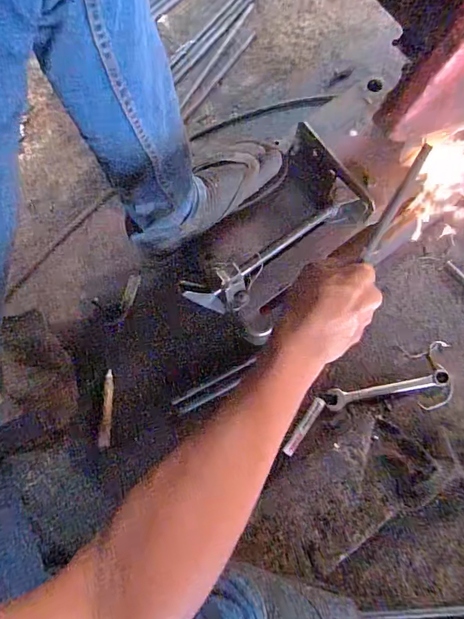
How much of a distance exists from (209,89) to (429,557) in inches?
34.74

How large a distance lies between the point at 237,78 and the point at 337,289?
2.044ft

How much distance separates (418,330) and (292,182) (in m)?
0.32

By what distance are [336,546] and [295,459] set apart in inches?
4.85

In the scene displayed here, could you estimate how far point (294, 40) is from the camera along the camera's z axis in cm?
83.3

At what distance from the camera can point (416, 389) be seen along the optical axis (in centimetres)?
66.7

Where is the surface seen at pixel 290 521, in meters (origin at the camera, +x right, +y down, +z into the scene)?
(0.081, 0.291, 0.575)

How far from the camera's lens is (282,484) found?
1.982ft

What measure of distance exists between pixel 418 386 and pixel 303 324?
39.5cm

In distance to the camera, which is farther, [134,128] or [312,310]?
[134,128]

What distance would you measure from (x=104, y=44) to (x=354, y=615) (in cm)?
69.0

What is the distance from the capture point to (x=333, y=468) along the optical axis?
1.978ft

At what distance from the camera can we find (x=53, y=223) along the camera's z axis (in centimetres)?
75.1

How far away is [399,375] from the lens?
0.67m

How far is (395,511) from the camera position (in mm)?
578

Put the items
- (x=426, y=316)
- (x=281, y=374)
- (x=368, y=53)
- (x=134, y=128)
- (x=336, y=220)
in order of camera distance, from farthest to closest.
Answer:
1. (x=368, y=53)
2. (x=426, y=316)
3. (x=336, y=220)
4. (x=134, y=128)
5. (x=281, y=374)

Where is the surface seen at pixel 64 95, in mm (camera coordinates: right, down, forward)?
(-153, -196, 383)

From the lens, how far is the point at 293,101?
2.597ft

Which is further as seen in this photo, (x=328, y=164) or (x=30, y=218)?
(x=30, y=218)

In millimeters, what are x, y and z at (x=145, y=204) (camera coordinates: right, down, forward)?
(-108, -132, 524)

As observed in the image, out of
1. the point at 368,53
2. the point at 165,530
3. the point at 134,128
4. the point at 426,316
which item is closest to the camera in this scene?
the point at 165,530

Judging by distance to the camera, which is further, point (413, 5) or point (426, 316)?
point (426, 316)

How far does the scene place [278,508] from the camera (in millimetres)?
583
